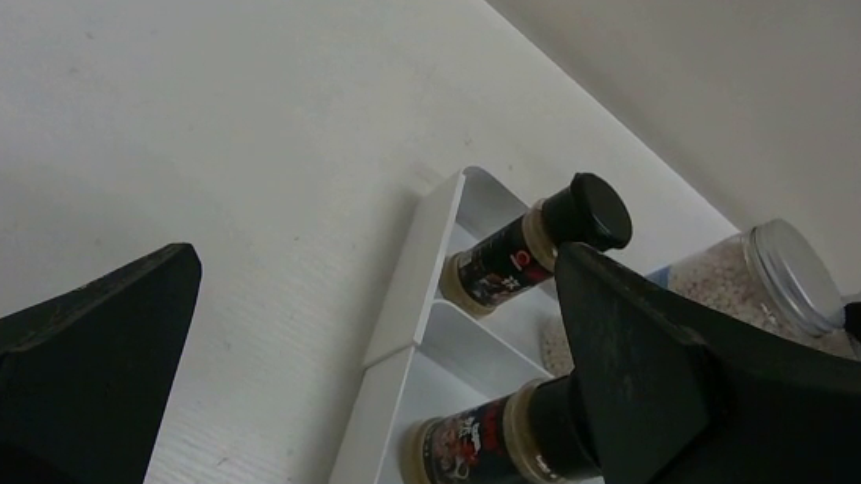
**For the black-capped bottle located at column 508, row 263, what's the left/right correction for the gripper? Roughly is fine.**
6 centimeters right

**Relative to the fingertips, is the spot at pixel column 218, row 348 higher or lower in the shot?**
lower

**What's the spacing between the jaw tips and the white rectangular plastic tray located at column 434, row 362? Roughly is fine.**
~18 centimeters

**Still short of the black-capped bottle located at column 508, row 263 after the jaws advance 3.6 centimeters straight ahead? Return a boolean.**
true

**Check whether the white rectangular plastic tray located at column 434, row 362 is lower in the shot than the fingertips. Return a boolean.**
true

